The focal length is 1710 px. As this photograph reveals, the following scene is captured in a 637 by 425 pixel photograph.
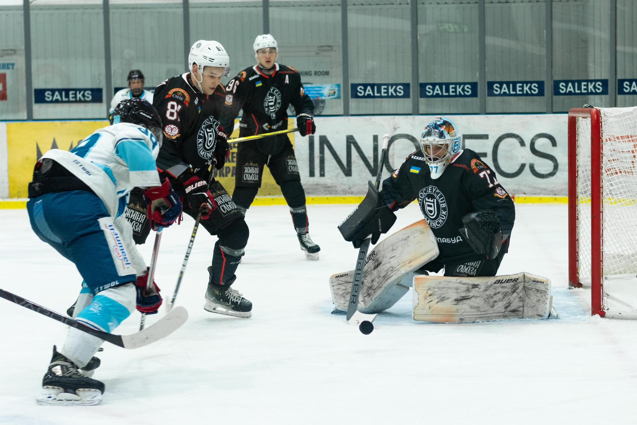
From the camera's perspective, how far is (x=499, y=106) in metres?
19.0

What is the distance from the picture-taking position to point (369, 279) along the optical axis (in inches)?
318

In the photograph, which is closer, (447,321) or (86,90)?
(447,321)

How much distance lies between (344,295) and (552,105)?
11071mm

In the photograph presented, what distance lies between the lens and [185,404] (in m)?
5.55

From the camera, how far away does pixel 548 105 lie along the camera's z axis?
1883 centimetres

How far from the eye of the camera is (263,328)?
25.3ft

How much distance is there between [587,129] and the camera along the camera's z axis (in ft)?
34.2

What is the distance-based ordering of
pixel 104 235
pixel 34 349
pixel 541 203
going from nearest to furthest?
pixel 104 235 < pixel 34 349 < pixel 541 203

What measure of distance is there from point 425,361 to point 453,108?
41.8ft

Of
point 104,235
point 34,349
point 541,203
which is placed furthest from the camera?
point 541,203

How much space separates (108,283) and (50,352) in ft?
4.49

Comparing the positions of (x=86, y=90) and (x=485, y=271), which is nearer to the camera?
(x=485, y=271)

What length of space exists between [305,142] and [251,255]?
5.89 metres

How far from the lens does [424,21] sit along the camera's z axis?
62.2ft

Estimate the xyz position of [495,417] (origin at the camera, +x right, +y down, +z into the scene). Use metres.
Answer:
(0.53, 0.62, 5.17)

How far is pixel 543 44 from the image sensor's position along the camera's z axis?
61.9 ft

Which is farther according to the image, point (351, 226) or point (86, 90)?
point (86, 90)

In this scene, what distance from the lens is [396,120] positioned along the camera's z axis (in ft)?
57.2

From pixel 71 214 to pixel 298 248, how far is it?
6830mm

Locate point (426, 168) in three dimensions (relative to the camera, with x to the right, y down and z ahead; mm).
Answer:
(498, -201, 7863)

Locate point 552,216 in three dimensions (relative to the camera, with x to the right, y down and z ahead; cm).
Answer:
(205, 3, 1502)

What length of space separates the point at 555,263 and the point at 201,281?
2.30 metres
